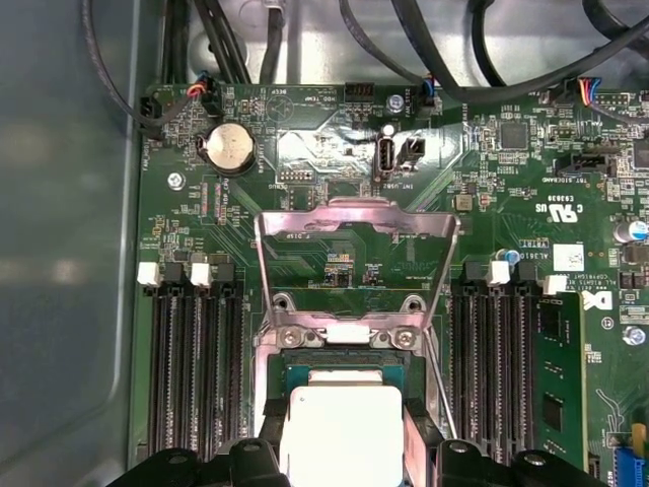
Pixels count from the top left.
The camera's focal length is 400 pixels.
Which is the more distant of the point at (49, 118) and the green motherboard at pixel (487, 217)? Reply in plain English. The green motherboard at pixel (487, 217) is deeper.
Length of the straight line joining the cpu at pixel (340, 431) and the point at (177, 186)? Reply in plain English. Somewhere around 11.9cm.
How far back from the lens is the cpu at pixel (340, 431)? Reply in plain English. Around 14.5cm.
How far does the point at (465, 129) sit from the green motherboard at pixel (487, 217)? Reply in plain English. Just about 4.0cm.
